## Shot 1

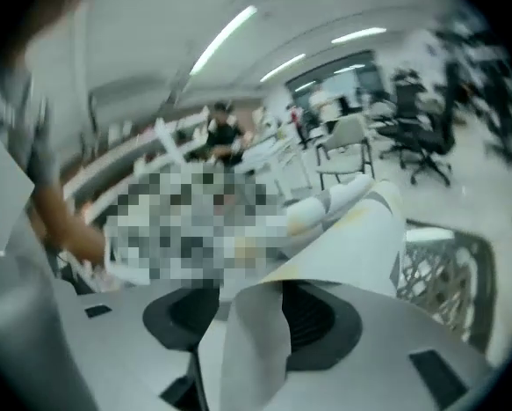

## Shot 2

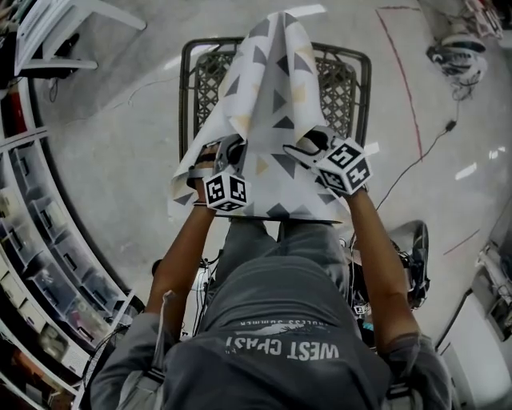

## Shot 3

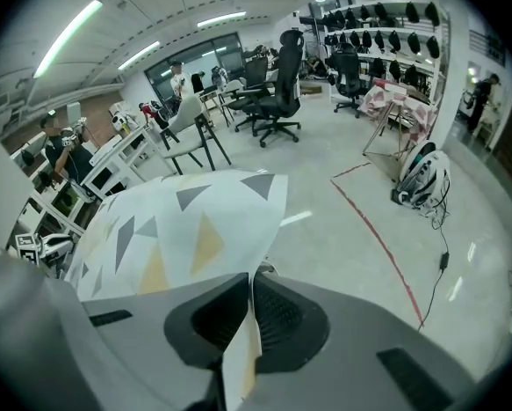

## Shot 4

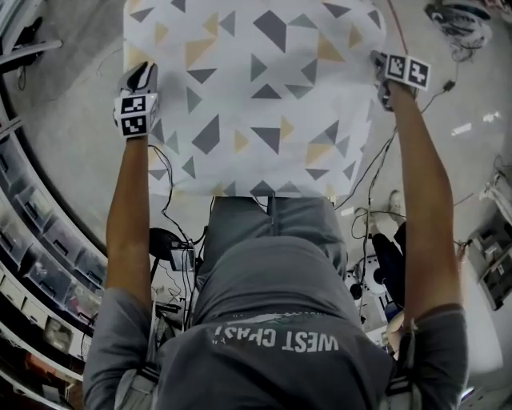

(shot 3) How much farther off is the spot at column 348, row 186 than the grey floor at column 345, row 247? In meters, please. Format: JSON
{"estimate_m": 0.24}
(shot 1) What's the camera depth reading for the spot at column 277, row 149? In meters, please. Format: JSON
{"estimate_m": 1.22}
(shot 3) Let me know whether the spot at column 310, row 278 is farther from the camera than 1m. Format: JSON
{"estimate": false}
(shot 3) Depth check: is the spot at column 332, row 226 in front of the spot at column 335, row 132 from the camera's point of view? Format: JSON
{"estimate": true}
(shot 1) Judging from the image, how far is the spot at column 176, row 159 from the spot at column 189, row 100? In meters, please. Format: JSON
{"estimate_m": 1.84}
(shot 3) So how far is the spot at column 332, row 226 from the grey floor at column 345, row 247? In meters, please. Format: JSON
{"estimate_m": 0.16}
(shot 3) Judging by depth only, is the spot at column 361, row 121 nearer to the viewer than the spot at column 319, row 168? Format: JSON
{"estimate": false}
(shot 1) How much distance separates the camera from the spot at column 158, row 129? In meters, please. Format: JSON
{"estimate_m": 1.66}
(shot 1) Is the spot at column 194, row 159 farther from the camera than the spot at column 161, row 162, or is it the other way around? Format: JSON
{"estimate": "spot at column 194, row 159"}
